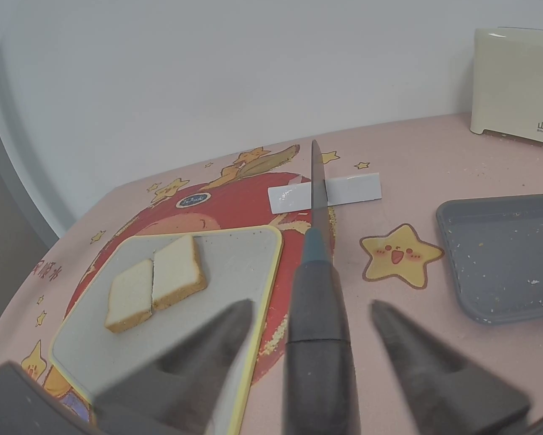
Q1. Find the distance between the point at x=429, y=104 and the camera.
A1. 30.5 centimetres

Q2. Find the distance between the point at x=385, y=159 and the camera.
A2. 25.4 centimetres

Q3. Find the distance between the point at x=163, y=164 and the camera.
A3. 52.5 centimetres

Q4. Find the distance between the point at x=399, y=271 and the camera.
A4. 13.4 centimetres

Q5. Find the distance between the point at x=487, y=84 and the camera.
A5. 17.1 centimetres

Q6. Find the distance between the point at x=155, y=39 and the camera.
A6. 34.0 centimetres

